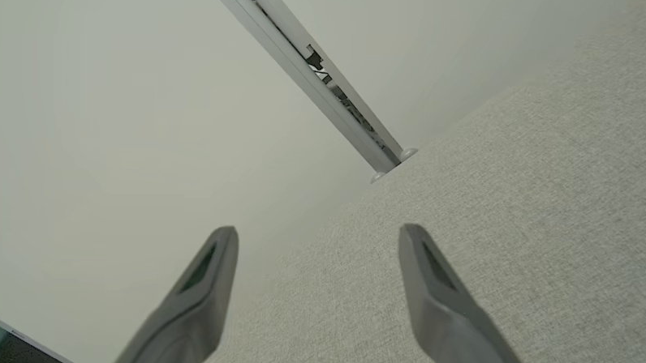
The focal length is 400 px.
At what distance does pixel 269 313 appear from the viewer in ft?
1.305

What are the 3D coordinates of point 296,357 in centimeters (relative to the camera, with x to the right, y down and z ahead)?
(-2.1, 14.1, 31.3)

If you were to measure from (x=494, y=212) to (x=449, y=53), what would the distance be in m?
0.466

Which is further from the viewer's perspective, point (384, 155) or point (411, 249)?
point (384, 155)

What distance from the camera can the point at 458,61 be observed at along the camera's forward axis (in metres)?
0.688

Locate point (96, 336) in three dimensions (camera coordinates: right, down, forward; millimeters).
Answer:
(-576, 396, 980)

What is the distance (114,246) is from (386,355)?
0.781m

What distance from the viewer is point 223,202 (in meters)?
0.808

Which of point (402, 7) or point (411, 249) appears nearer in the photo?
point (411, 249)

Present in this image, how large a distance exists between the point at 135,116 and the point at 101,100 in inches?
2.51

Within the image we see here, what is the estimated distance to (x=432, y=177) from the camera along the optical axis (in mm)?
385

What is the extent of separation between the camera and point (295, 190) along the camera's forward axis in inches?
31.32

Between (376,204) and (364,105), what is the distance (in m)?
0.344

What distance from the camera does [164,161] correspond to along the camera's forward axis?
770 millimetres

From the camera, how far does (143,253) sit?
34.05 inches

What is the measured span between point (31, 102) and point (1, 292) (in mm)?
517

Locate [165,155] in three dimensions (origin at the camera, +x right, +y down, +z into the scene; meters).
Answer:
(-0.302, -0.049, 0.766)

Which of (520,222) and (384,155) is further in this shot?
(384,155)

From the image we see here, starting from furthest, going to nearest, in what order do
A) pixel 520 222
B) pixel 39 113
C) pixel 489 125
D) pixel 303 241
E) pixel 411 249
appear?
pixel 39 113 > pixel 303 241 > pixel 489 125 > pixel 520 222 > pixel 411 249

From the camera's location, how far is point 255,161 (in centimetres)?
76.9

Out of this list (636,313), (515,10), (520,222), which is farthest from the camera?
(515,10)

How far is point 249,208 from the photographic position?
815 millimetres

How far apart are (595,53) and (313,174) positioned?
0.505 m
